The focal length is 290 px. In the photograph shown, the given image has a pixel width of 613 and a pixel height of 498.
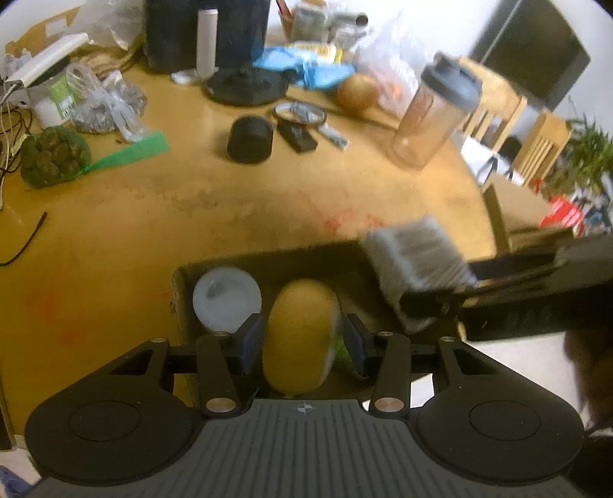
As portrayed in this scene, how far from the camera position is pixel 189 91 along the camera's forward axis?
43.3cm

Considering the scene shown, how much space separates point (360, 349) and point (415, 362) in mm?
22

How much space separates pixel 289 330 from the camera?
0.127 metres

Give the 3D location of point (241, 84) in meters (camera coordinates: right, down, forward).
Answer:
(-0.116, -0.314, 0.450)

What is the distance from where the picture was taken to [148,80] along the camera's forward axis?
0.429 m

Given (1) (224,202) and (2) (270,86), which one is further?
(2) (270,86)

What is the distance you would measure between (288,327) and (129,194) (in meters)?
0.293

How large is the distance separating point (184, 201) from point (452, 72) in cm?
37.8

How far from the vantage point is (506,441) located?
1.57 inches

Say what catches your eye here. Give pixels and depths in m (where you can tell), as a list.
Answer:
- brown cardboard box (180, 291)
- white roll (226, 299): 0.198 m

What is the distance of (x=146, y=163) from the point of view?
1.086 ft

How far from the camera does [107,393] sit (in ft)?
0.178

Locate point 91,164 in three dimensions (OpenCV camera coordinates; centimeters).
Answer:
(-28.8, -12.3, 29.5)

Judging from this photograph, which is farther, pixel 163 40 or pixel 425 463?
pixel 163 40

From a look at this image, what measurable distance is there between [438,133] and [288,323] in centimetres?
35.4

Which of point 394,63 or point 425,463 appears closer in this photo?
point 425,463

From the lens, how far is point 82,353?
204 mm

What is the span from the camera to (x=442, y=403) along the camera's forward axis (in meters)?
0.057
